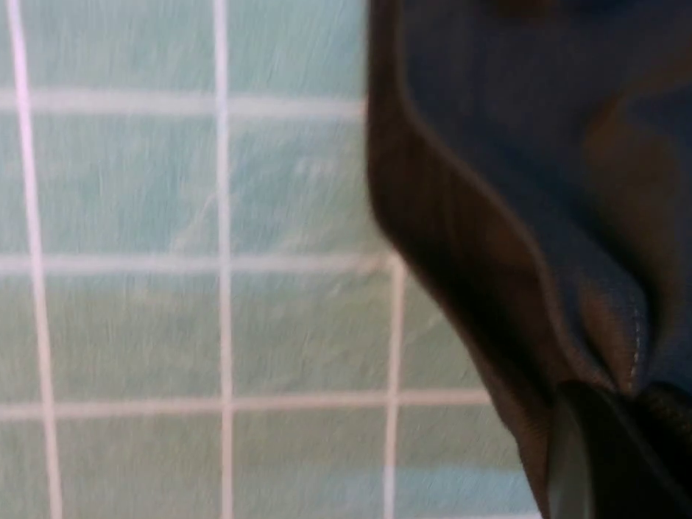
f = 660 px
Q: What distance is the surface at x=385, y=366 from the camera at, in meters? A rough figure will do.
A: It's about 0.20 meters away.
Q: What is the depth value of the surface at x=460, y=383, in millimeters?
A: I'd estimate 199 millimeters.
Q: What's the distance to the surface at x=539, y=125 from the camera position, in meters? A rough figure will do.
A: The camera is 0.18 meters from the surface at x=539, y=125.
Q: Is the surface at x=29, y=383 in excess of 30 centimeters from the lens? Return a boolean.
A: False
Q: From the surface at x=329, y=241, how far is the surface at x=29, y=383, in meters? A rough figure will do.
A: Around 0.09 meters.
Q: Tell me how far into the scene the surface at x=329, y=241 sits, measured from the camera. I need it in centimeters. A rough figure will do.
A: I'd say 18 centimeters.
